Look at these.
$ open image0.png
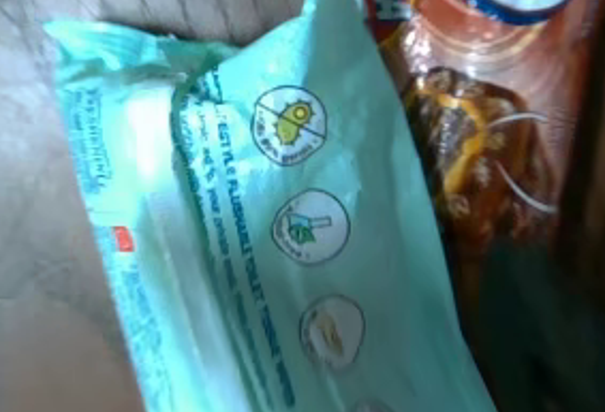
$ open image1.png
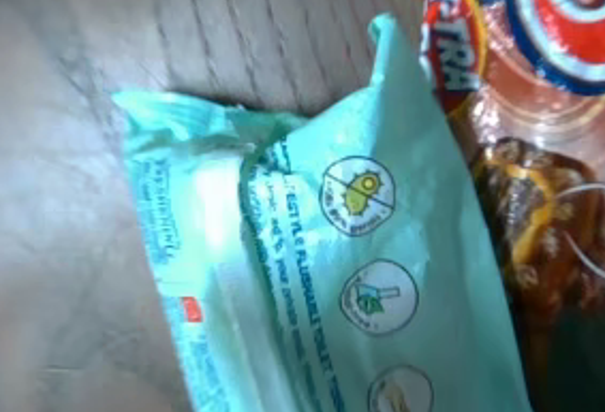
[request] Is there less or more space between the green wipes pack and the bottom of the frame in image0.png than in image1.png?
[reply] More
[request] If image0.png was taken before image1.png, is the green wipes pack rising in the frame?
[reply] No
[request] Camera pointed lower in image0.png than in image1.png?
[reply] Yes
